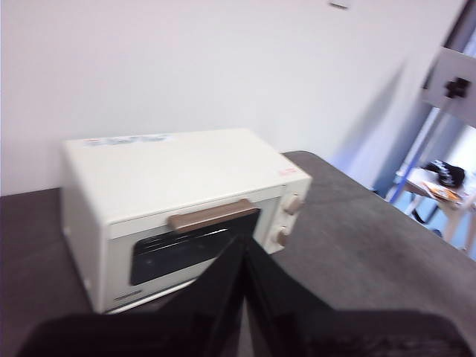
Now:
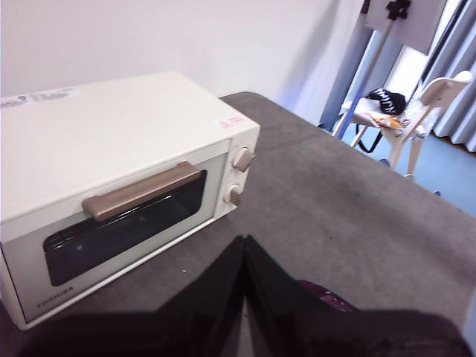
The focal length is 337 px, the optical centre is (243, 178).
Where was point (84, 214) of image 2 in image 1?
[167, 228]
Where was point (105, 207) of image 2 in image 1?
[184, 224]
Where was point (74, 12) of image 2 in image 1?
[173, 77]
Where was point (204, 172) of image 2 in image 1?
[259, 210]
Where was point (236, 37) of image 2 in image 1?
[298, 103]
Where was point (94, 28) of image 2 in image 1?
[185, 90]
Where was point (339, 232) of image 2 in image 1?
[378, 288]
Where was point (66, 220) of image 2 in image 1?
[153, 230]
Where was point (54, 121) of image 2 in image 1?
[152, 157]
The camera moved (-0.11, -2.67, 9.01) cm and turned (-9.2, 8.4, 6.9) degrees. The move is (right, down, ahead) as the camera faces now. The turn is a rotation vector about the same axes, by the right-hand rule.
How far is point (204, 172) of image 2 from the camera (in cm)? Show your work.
Match in image 1: (259, 210)
Lens distortion: small
Corrected for the turn = (259, 210) rotated by (9.2, -8.4, -6.9) degrees = (210, 157)
Disparity in y = 157 − 172 = -15 px
Pixels from centre = 157 − 178 = -21 px
Depth = (focal length × move down − pixels from centre × move ahead) / disparity = (337 × (-2.67) − (-21) × 9.01) / (-15) = (-899.79 − (-189.21)) / (-15) = -710.58 / (-15) = 47.4 cm
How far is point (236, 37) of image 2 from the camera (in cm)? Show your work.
Match in image 1: (298, 103)
Lens distortion: small
Corrected for the turn = (298, 103) rotated by (9.2, -8.4, -6.9) degrees = (237, 41)
Disparity in y = 41 − 37 = 4 px, too small to triangulate
Estimated depth ≈ 95.4 cm
